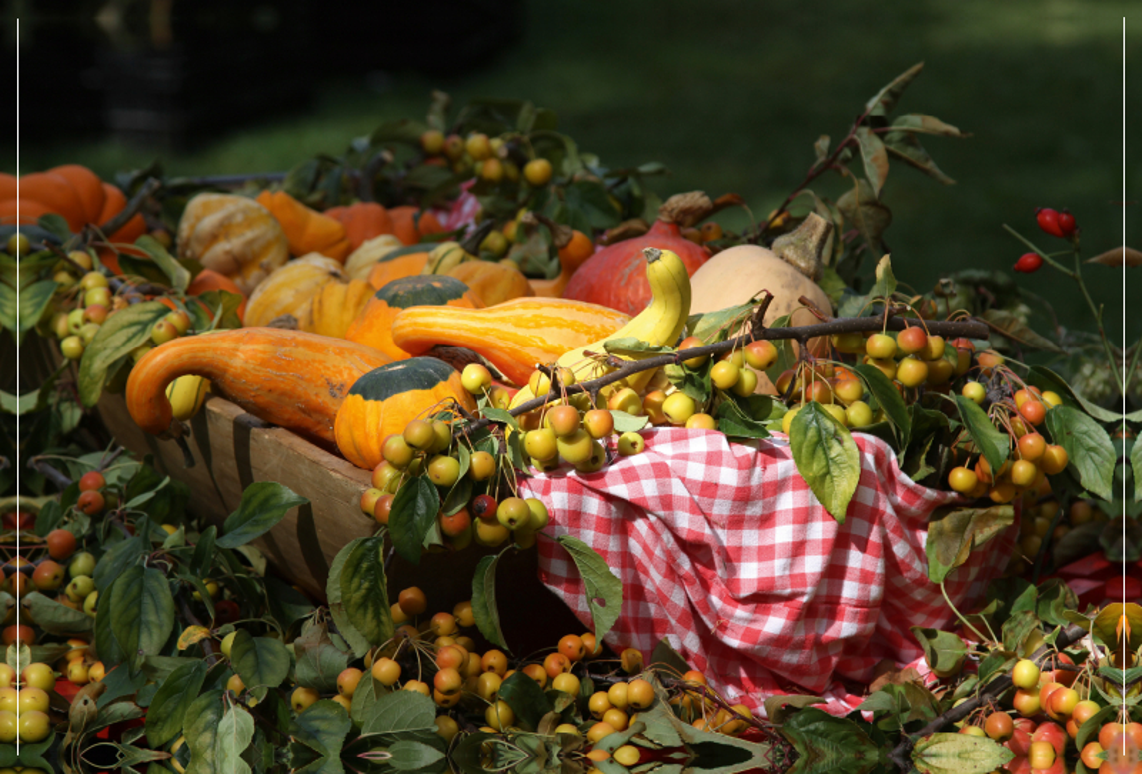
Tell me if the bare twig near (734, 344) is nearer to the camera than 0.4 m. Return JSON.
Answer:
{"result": false}
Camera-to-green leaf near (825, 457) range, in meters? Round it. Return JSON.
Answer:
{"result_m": 0.88}
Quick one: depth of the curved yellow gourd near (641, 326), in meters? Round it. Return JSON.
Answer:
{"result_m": 0.98}
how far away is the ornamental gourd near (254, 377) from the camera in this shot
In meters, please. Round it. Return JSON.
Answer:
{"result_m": 1.03}
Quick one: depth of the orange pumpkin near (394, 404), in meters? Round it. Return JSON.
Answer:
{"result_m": 0.96}
